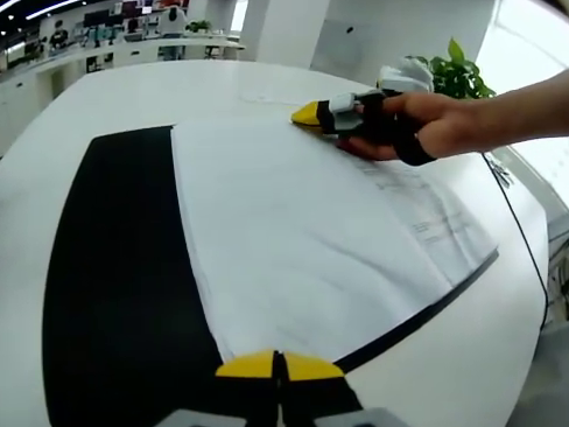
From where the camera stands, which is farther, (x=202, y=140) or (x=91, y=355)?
(x=202, y=140)

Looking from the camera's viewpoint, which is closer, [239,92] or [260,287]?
[260,287]

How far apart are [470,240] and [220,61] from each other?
967mm

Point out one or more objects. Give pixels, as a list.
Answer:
- plant (459, 76)

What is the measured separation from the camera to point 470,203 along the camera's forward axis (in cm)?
35.3

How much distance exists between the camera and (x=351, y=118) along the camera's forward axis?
0.273 m

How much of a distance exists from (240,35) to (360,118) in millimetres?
3149

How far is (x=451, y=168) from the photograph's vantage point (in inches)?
18.56

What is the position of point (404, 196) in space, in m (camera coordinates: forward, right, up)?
(0.262, 0.138, 0.022)

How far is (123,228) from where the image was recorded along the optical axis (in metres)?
0.154

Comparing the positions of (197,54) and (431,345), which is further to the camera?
(197,54)

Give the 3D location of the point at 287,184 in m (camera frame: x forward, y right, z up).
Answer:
(0.226, 0.003, 0.026)

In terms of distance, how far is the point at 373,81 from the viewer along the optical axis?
2534mm

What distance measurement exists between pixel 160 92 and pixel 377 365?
0.533 m

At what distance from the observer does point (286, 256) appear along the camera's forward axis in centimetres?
16.5

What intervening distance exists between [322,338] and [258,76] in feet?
2.321

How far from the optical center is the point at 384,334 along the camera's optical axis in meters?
0.134

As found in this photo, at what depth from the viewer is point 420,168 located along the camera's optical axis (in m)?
0.358
